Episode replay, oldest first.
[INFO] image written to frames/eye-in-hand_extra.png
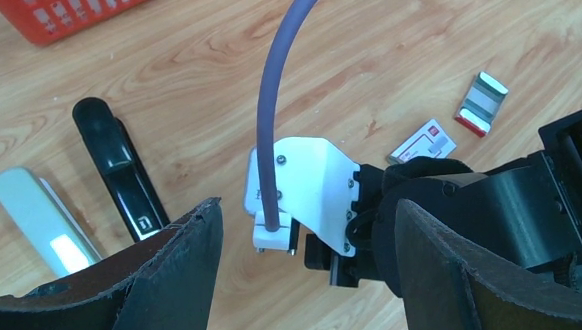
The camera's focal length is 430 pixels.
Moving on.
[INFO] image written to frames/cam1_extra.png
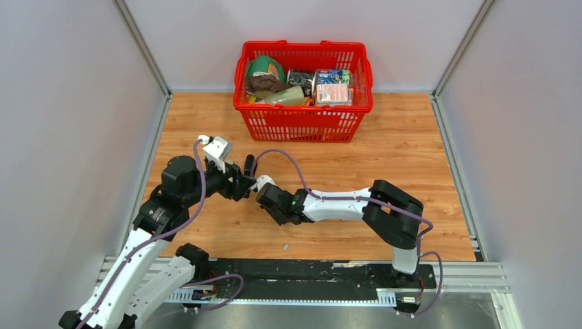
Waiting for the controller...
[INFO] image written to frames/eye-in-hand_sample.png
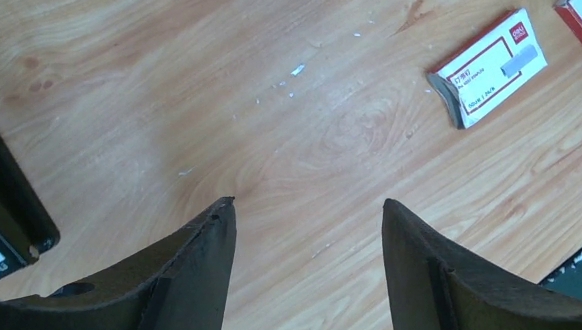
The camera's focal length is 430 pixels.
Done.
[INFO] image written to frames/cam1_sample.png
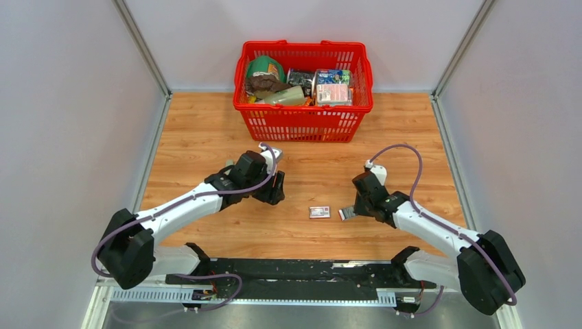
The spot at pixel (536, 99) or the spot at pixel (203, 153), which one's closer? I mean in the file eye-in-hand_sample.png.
the spot at pixel (203, 153)
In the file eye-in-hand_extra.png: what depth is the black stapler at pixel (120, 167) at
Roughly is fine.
approx. 34 cm
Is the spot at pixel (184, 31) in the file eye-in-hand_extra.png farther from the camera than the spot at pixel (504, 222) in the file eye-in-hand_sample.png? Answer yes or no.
yes
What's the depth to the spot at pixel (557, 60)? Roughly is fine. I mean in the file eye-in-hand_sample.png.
approx. 26 cm
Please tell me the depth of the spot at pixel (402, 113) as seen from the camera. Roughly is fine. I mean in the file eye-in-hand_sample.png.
approx. 25 cm
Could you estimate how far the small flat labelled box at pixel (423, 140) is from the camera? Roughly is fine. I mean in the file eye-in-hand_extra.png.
approx. 44 cm
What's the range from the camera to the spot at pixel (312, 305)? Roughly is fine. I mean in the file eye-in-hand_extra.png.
approx. 38 cm
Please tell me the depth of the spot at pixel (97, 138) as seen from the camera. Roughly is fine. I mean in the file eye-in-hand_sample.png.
approx. 21 cm
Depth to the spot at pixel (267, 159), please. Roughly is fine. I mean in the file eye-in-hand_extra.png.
approx. 20 cm
